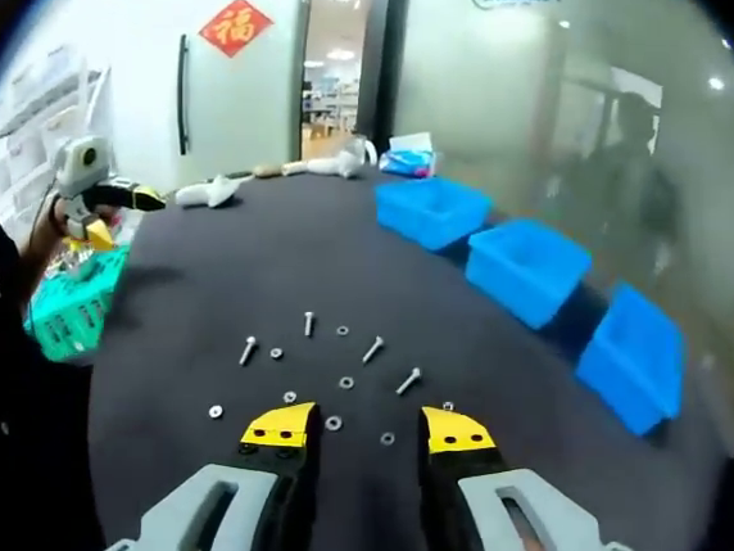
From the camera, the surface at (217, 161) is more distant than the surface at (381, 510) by 128.5 centimetres.
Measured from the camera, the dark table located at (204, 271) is 27.6 centimetres away.
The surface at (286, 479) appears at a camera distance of 5.7 centimetres.
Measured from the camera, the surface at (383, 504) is 11.5 centimetres away.
